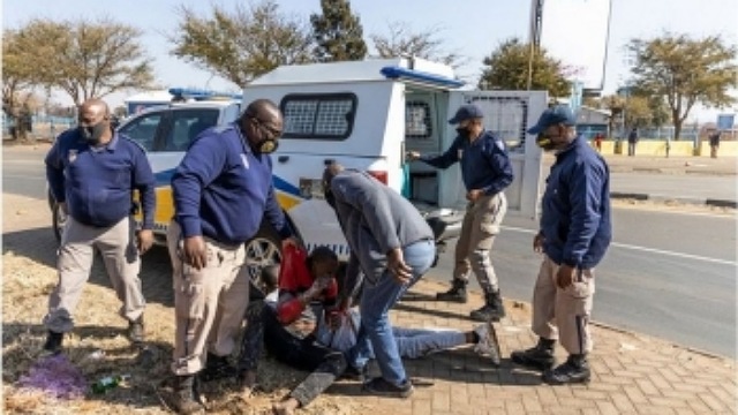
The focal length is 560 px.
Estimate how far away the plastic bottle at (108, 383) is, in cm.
330.5
